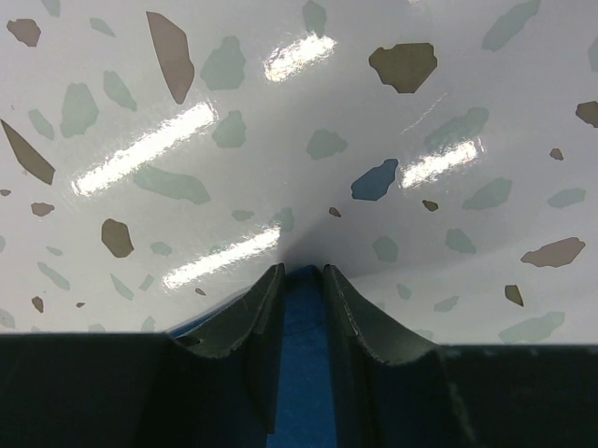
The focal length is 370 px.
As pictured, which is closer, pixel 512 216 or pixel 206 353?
pixel 206 353

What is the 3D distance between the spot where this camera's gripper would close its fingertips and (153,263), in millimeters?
66

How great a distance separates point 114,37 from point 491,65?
119 millimetres

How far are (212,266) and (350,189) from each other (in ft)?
0.223

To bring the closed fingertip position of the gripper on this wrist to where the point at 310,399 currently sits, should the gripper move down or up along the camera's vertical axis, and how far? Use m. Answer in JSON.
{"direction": "down", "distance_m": 0.066}

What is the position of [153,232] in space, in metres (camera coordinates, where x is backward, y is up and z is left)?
(-0.152, -0.001, 0.063)

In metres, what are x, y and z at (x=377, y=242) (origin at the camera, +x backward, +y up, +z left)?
(-0.142, -0.005, -0.027)

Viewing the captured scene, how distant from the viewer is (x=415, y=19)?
10.6 cm

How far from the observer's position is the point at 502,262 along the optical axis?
140mm

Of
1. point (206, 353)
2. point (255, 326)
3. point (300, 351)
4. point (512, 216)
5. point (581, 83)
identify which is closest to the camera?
point (206, 353)

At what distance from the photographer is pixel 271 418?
0.374 ft

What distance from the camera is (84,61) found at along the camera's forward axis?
0.122 m

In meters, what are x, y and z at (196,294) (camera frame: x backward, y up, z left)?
(-0.165, -0.029, 0.050)

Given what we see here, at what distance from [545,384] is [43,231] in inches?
7.33

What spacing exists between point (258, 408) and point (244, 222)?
0.075 meters

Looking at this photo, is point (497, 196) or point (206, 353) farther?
point (497, 196)

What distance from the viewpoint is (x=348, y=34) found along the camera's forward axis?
0.360 feet

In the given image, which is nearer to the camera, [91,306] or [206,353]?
[206,353]

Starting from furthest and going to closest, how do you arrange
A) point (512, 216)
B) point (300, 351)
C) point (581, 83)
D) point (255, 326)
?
point (300, 351)
point (512, 216)
point (581, 83)
point (255, 326)

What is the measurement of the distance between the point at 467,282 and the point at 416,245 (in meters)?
0.027

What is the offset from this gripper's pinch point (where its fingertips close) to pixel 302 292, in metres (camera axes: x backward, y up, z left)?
(-0.005, -0.008, 0.000)

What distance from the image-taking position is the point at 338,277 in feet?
0.419

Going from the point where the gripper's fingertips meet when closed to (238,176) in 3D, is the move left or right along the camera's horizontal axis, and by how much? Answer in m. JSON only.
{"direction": "left", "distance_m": 0.024}

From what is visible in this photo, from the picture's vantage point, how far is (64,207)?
0.151 meters

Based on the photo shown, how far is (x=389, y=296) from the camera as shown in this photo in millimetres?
154

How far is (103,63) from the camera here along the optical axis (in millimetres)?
122

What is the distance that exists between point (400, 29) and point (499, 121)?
4.3cm
